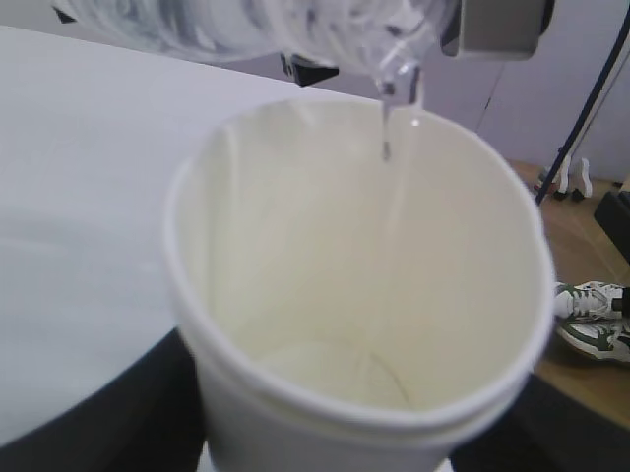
the surface at (585, 76) ↔ the wooden floor seen at (581, 237) distance: 65.1 centimetres
camera range to the wooden floor seen at (581, 237): 184.2 centimetres
viewer distance to the surface at (57, 64): 44.2 centimetres
farthest of the surface at (76, 160) and the surface at (18, 16): the surface at (18, 16)
